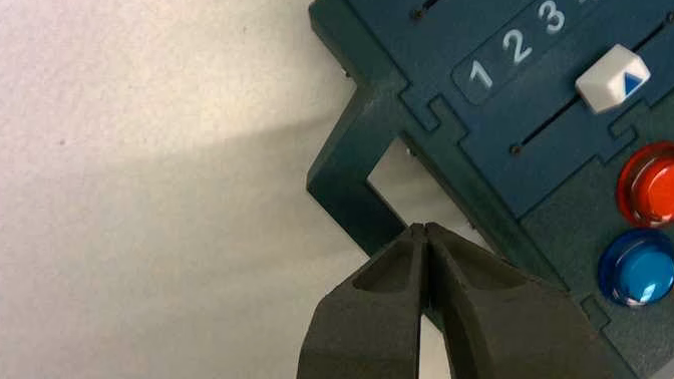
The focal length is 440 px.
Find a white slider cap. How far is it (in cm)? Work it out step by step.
Location: (611, 79)
Edges: (596, 61), (627, 96)
Apparent span = sqrt((627 - 596)**2 + (96 - 61)**2) = 47 px
Actual span ~ 1.5 cm
Depth = focal length * actual span / apparent span = 440 * 1.5 / 47 = 14.0 cm
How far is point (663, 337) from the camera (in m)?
0.176
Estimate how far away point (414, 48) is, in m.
0.133
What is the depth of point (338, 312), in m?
0.080
